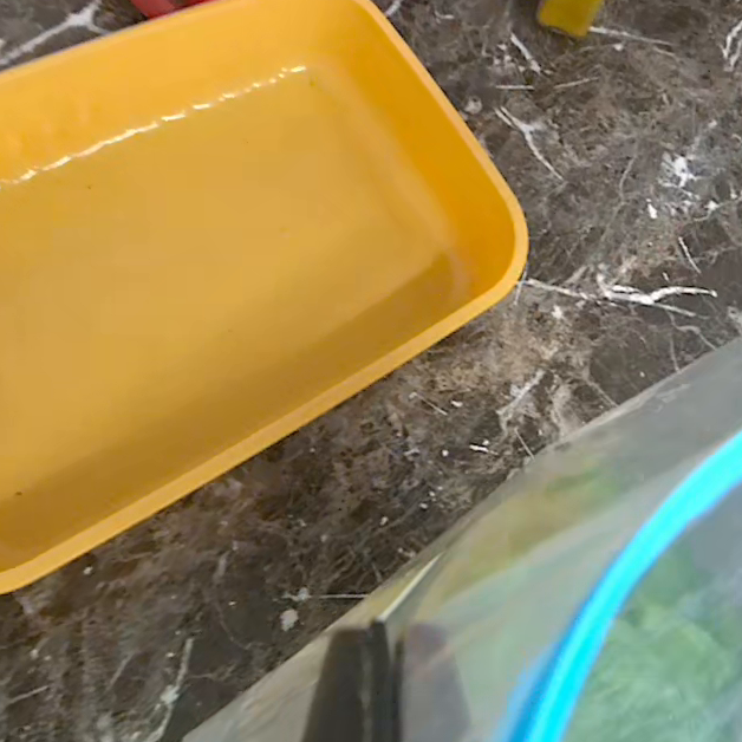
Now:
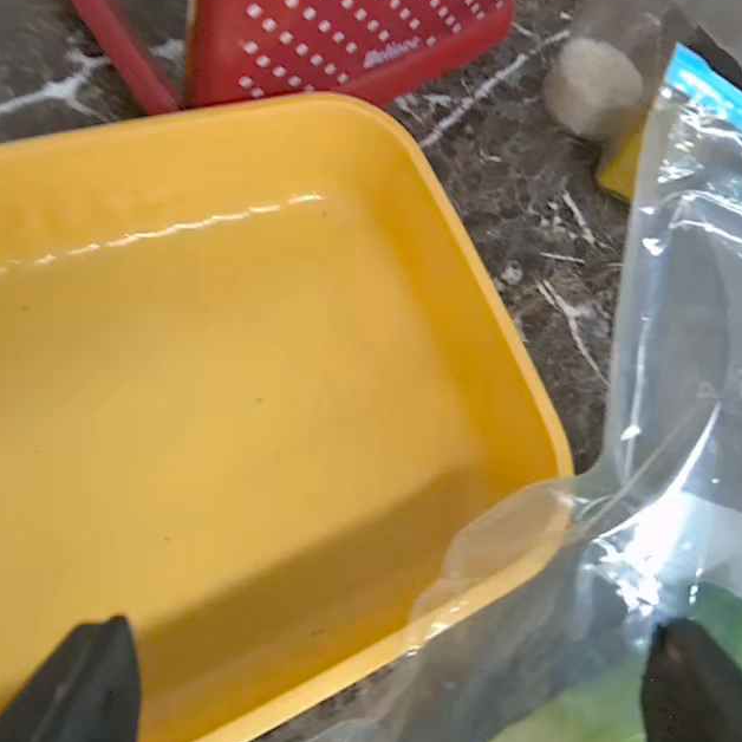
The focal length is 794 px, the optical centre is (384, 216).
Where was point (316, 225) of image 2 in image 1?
[303, 89]
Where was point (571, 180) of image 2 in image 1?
[516, 24]
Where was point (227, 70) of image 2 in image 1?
out of view
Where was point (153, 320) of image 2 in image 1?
[188, 181]
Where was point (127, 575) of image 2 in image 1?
[203, 359]
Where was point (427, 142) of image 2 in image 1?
[389, 11]
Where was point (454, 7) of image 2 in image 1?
out of view
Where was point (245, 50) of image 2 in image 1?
out of view
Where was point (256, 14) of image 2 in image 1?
out of view
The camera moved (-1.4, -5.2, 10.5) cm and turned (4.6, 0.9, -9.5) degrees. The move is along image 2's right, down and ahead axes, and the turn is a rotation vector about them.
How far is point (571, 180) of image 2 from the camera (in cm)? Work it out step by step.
Same point in image 1: (516, 24)
Lens distortion: small, but non-square pixels can throw off triangulation
Depth ~ 54.6 cm
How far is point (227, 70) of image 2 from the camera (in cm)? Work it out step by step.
Same point in image 1: out of view, so can't triangulate
Depth ~ 40.9 cm
